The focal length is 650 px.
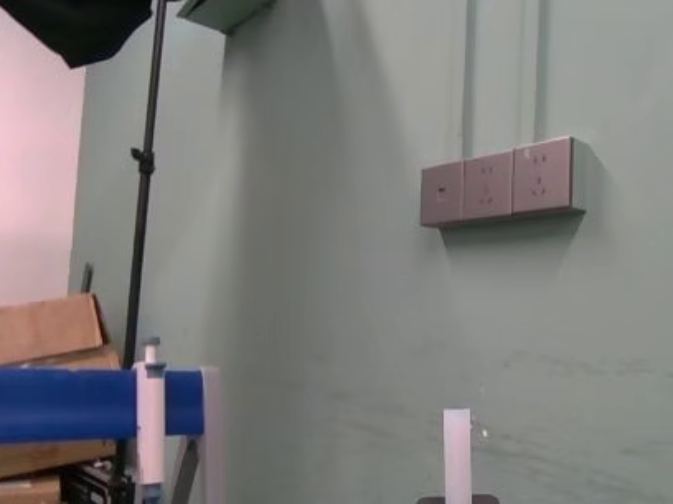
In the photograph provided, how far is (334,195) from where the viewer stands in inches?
48.82

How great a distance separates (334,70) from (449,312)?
584mm

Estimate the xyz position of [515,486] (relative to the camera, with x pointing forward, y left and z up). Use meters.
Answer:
(0.808, -0.232, -0.306)

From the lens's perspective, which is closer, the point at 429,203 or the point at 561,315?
the point at 561,315

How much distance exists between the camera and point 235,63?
1674 millimetres

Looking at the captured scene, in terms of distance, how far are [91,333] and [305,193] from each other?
34.84 inches

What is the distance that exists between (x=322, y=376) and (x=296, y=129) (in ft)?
1.713

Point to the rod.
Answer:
(457, 462)

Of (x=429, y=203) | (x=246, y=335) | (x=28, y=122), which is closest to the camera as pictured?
(x=429, y=203)

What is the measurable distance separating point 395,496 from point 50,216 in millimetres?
2135

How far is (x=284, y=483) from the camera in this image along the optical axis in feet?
4.148

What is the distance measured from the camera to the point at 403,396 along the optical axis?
1.011 metres

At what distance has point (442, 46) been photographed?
3.390 ft

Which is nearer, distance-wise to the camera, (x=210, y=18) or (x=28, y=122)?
(x=210, y=18)

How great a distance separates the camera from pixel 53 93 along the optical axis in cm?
273.4

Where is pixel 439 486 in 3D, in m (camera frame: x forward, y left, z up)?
(0.920, -0.150, -0.343)

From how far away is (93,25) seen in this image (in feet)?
4.329

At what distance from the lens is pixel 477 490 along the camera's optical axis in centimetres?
86.0
